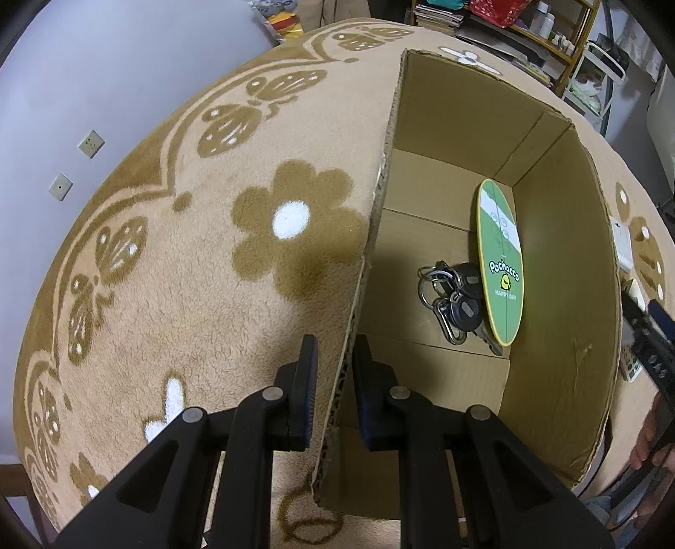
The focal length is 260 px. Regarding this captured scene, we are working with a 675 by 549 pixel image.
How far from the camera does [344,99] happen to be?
251mm

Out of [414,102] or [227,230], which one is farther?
[227,230]

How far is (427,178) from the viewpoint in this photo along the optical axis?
212 mm

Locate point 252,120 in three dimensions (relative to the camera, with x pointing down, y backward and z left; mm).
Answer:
(-177, -254, 96)

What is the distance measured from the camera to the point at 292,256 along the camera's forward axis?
198 mm

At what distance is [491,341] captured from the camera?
17.5 cm

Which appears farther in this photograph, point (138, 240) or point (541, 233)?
point (138, 240)

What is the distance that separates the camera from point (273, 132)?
9.48 inches

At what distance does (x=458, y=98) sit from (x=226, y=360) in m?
0.26

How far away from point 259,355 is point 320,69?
14.12 inches

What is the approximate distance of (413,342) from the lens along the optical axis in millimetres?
179

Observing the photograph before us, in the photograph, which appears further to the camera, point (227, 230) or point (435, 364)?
point (227, 230)

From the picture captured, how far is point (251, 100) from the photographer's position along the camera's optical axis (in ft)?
0.89

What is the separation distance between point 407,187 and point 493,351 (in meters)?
0.15

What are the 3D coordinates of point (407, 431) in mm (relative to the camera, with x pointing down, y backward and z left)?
(43, -62, -20)

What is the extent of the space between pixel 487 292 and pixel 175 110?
46.2 centimetres

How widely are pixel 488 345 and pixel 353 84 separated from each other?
31.5 centimetres

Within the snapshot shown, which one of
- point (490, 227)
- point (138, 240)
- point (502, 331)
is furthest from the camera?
point (138, 240)

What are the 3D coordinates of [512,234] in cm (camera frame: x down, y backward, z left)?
(-3.4, -19.1, -15.1)

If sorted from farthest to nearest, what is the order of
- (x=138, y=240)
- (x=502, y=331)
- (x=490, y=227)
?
(x=138, y=240) > (x=490, y=227) > (x=502, y=331)

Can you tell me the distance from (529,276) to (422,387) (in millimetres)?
126

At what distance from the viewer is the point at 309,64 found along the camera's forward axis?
0.30 metres

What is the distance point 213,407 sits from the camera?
16.6 cm
